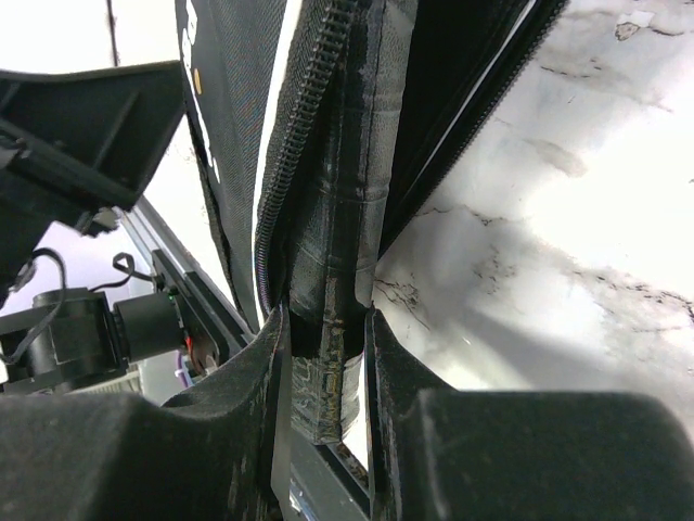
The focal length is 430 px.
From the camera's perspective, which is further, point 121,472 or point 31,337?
point 31,337

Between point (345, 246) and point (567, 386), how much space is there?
0.258 feet

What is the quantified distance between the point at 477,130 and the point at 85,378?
1.261 feet

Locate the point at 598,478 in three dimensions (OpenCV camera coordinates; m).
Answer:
(0.018, 0.015, 0.030)

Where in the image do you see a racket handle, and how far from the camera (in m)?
[338, 251], 0.118 m

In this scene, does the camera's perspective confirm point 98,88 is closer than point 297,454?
Yes

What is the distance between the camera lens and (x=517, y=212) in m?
0.128

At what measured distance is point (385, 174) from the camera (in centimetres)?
11.2

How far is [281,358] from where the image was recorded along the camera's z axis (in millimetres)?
103

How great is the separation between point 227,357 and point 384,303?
0.765 ft

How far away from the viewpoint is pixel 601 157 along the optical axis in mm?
107

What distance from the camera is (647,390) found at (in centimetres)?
10.9

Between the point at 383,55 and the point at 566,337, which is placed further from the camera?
the point at 566,337

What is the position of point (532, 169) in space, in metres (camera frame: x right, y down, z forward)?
(0.053, -0.027, 0.122)

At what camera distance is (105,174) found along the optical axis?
0.207 metres

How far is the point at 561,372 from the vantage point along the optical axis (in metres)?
0.127

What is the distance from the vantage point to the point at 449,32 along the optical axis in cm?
12.1

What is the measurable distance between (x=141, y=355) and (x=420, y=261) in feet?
1.131
